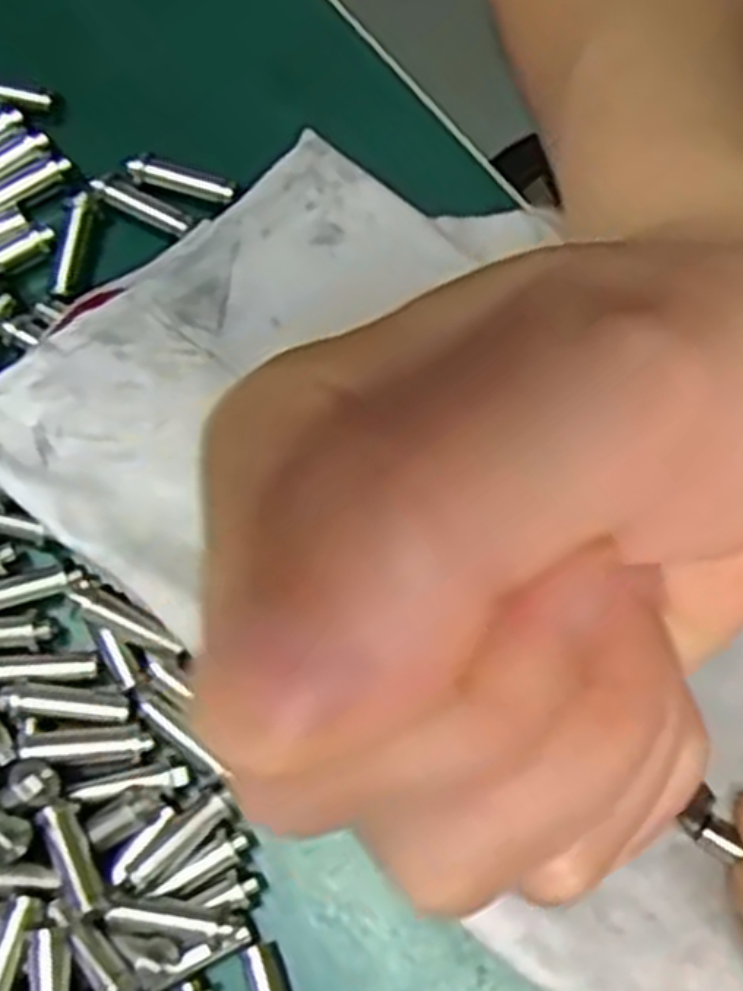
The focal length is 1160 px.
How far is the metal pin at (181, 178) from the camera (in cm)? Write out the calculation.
Endpoints: (124, 166), (236, 194)
Real span: about 2.2 cm
Apparent span = sqrt((236 - 124)^2 + (194 - 166)^2) = 115 px
Depth = focal length * real span / apparent span = 1160 * 2.2 / 115 = 22.2 cm
